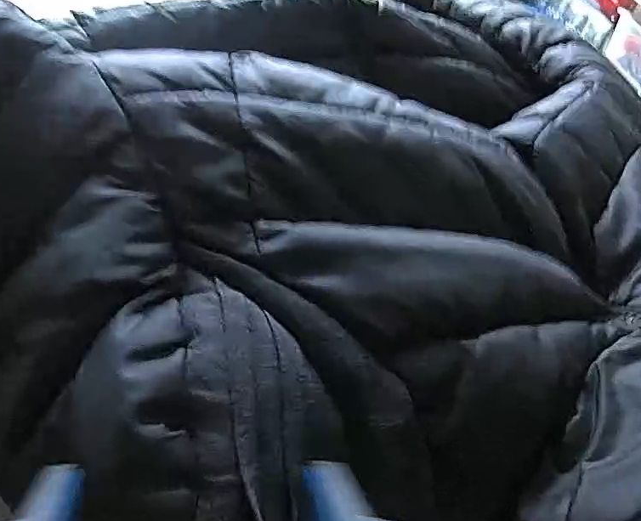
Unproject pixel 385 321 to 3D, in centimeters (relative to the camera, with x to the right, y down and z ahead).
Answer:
(1.7, 1.5, 13.4)

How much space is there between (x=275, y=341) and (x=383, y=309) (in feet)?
0.099

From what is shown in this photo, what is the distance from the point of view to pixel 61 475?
0.301 feet

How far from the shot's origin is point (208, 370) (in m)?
0.115

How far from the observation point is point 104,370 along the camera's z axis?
0.111m

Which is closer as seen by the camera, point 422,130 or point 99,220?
point 99,220

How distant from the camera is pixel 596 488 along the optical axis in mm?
115

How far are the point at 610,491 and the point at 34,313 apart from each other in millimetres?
159

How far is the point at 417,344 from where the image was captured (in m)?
0.136

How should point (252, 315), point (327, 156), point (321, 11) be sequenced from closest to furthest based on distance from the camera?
point (252, 315), point (327, 156), point (321, 11)

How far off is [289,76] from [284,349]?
0.331ft

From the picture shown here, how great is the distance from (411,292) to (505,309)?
0.032 m

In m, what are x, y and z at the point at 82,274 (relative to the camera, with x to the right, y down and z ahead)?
(-0.060, 0.003, 0.124)

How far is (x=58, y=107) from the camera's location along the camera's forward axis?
0.143 m

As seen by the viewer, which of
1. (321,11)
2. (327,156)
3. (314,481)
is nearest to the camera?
(314,481)

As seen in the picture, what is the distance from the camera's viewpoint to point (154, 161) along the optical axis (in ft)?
0.470

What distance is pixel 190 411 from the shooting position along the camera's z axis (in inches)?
4.27

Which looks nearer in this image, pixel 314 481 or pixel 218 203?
pixel 314 481

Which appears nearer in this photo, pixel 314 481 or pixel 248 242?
pixel 314 481

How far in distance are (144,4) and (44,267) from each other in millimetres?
185

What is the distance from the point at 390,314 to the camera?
136 millimetres

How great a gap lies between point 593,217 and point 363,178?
0.416ft

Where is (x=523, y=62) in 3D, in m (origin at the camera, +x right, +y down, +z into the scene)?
(0.158, -0.150, 0.355)
